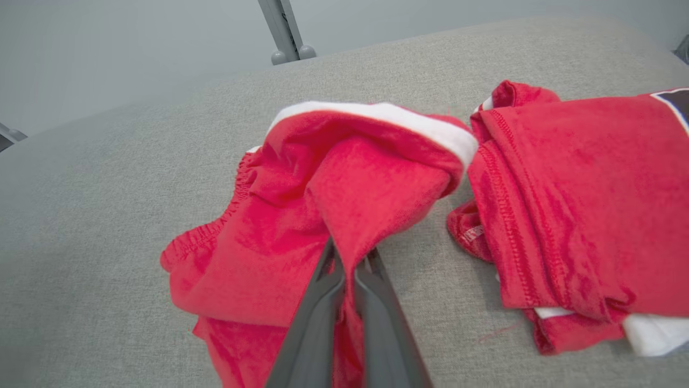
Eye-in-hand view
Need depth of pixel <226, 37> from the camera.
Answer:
24.1 inches
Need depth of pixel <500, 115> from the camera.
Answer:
6.5 inches
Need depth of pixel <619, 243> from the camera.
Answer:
4.7 inches
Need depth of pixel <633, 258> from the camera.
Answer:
4.5 inches
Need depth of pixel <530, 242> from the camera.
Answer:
5.1 inches
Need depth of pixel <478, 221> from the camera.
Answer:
6.1 inches
